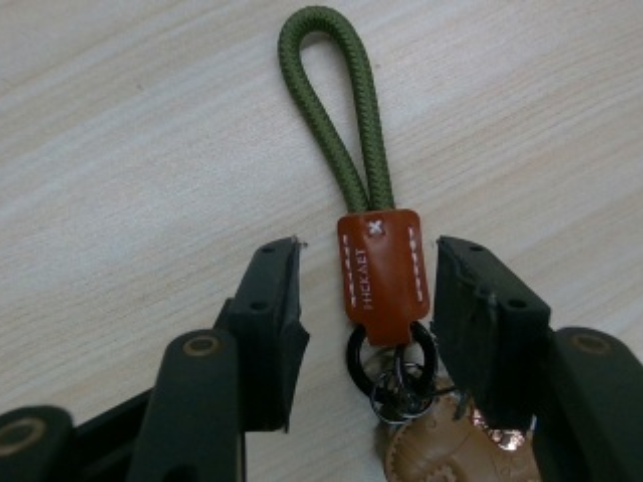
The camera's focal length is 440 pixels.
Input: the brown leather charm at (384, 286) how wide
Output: Something like 2 cm.
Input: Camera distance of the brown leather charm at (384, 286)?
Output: Looks like 13 cm.
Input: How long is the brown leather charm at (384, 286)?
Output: I'd put the brown leather charm at (384, 286) at 4 cm.
